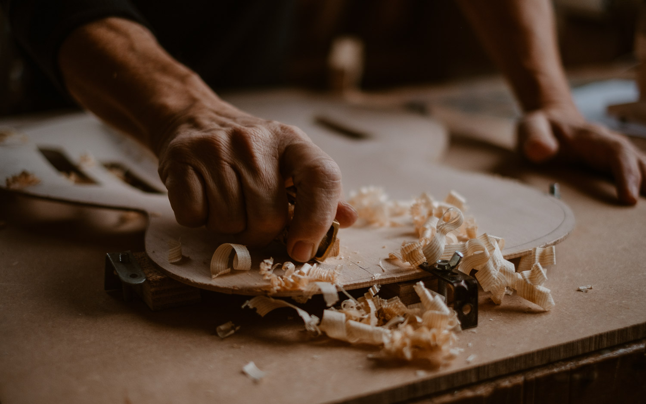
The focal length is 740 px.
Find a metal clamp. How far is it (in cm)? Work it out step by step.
Pixel: (458, 288)
Edge pixels: (440, 259), (477, 324)
Apparent size = sqrt((477 - 440)**2 + (324 - 259)**2) = 75 px
Physical size ~ 5.5 cm
Depth = focal length * physical size / apparent size = 740 * 5.5 / 75 = 54.3 cm
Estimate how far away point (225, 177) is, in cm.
57.3
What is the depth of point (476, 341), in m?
0.527
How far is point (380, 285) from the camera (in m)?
0.567
